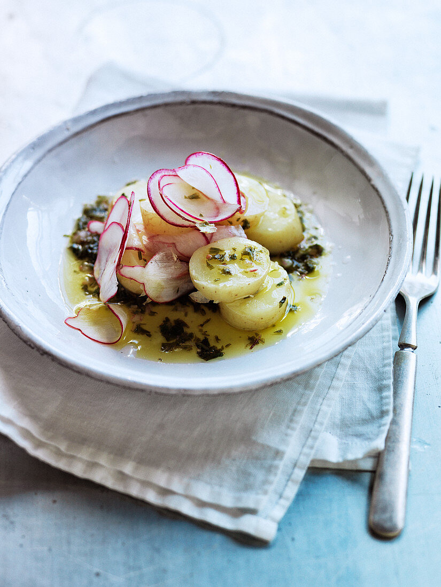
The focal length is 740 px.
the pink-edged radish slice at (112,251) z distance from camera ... 41.6 centimetres
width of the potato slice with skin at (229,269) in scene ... 4.3 centimetres
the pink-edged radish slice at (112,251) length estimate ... 6.3 centimetres
